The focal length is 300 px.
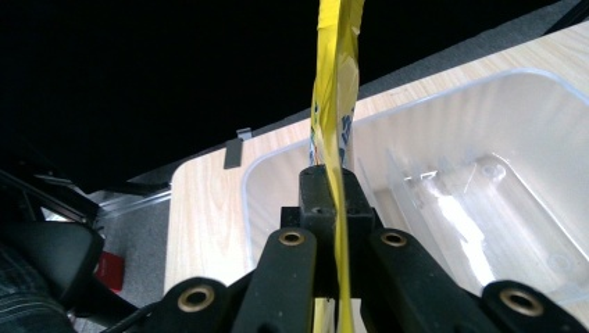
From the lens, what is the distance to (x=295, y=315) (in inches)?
1.96

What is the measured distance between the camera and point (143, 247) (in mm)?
1128

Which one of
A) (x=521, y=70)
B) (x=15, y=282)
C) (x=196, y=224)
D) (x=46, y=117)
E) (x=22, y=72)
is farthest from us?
(x=46, y=117)

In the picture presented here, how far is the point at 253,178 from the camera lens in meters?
0.236

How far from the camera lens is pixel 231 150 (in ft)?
1.255

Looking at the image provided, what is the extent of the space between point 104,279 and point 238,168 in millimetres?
953

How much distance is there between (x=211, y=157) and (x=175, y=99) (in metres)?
0.549

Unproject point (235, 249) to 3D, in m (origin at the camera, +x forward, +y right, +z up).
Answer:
(0.303, -0.058, -0.082)

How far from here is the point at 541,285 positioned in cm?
21.7

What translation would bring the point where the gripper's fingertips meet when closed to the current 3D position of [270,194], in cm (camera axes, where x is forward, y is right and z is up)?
(14.3, -2.9, -1.5)

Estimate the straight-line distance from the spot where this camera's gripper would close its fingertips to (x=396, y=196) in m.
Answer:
0.187

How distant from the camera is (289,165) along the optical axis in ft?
0.821

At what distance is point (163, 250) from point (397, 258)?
1182 millimetres

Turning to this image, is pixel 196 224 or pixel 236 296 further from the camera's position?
pixel 196 224

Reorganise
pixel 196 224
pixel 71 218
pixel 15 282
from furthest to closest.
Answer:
pixel 71 218
pixel 196 224
pixel 15 282

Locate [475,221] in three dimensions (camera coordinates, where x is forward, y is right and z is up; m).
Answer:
(0.253, 0.154, -0.046)

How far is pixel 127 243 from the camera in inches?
45.81

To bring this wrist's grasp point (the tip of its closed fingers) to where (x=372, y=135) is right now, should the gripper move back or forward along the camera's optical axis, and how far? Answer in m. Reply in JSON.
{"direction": "forward", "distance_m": 0.130}

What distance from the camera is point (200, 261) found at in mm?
306

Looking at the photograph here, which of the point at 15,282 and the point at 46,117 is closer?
the point at 15,282

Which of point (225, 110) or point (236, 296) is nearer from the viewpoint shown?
point (236, 296)

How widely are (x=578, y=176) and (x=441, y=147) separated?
9.3cm

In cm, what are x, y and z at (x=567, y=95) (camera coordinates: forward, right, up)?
(20.1, 18.4, 4.9)

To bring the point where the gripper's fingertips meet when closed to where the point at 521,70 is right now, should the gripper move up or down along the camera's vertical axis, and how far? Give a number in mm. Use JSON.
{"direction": "up", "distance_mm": 80}

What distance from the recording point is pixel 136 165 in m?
1.042

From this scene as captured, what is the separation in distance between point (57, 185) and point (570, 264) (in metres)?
1.431

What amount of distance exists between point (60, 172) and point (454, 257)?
119.9 cm
